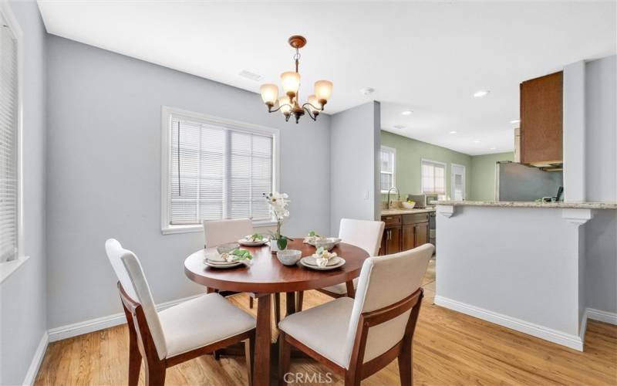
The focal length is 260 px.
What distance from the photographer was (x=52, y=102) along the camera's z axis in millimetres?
2115

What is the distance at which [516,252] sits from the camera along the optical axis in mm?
2340

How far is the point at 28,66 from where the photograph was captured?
1.66m

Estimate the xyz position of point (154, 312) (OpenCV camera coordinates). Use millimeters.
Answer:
(-662, 512, 1136)

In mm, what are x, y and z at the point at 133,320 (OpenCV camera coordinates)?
(-832, 606, 1253)

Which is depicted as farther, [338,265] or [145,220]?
[145,220]

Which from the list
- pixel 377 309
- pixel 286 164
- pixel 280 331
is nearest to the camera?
pixel 377 309

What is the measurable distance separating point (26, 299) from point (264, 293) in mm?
1504

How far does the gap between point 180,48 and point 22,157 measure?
141 centimetres

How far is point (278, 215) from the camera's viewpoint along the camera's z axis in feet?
5.88

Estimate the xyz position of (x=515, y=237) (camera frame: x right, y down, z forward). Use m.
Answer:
(1.84, 0.39, 2.34)

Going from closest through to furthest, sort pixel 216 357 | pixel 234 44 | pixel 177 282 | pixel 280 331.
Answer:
pixel 280 331 → pixel 216 357 → pixel 234 44 → pixel 177 282

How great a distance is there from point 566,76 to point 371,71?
188cm

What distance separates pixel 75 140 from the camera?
7.23 feet

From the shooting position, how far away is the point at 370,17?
6.27 ft

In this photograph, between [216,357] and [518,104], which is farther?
[518,104]

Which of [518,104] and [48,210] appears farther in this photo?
[518,104]

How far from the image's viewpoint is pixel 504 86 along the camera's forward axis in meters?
3.08

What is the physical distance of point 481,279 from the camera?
2.54 metres

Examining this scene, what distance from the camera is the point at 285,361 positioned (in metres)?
1.43

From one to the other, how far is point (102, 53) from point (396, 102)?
330cm

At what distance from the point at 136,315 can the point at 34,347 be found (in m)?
1.36

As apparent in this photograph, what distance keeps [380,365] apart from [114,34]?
2.94m
